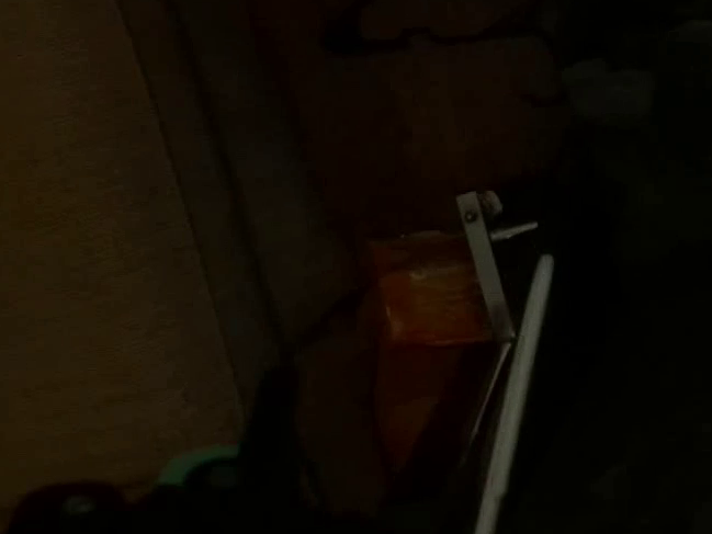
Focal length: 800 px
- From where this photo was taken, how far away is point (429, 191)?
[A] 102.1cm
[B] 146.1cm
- A
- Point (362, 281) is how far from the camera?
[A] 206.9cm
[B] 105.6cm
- B
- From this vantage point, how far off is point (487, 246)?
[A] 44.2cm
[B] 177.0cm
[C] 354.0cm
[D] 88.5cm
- D
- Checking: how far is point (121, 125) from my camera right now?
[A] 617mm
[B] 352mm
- A
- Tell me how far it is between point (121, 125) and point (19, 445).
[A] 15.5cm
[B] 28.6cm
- B
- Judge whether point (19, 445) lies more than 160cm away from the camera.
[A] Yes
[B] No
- B
